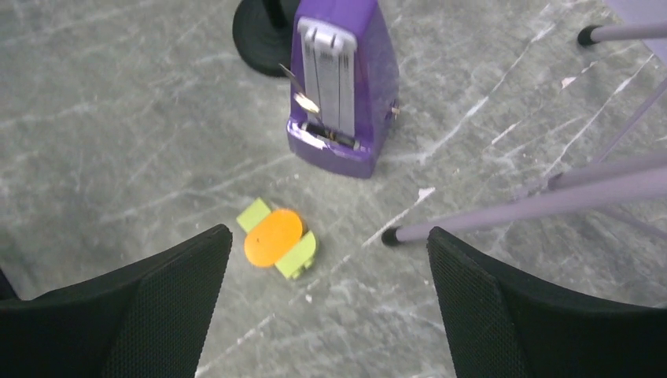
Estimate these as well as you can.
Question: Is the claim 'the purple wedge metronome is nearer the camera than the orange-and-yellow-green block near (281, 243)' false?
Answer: no

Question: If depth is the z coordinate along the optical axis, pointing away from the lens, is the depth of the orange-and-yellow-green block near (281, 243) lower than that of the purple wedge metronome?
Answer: no

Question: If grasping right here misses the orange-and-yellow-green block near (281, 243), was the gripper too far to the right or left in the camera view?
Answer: right

